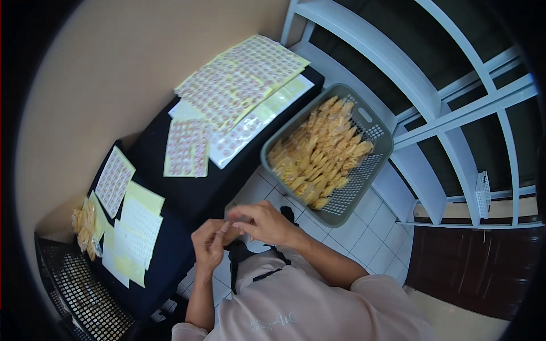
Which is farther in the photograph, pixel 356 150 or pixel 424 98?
pixel 356 150

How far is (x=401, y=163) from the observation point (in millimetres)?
1012

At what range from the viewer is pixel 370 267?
146.7 cm

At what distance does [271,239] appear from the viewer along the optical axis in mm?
307

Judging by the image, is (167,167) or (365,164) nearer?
(167,167)

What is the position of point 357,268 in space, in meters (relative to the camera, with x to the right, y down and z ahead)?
(0.173, 0.206, 0.341)

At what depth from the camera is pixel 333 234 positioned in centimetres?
144.2

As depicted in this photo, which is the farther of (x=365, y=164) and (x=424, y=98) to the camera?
(x=365, y=164)

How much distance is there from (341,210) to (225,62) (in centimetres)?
79.4

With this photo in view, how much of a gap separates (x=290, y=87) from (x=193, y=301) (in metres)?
0.754

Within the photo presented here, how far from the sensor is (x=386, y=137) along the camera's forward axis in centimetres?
75.8

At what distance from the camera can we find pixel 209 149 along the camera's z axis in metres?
0.535

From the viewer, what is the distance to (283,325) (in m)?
0.170

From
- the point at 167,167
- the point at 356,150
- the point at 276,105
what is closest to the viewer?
the point at 167,167

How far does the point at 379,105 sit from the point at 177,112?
118.2 cm

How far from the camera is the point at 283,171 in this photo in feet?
2.395

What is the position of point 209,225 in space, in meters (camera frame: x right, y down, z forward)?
(-0.143, 0.092, 0.315)

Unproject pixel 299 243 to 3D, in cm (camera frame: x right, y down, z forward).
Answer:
(3.2, 12.0, 31.3)

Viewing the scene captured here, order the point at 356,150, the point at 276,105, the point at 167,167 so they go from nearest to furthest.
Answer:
the point at 167,167
the point at 276,105
the point at 356,150

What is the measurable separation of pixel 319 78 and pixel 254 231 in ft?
2.159

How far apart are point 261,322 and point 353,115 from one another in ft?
3.055

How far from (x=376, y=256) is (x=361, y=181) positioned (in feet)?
3.989

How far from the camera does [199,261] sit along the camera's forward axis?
305mm
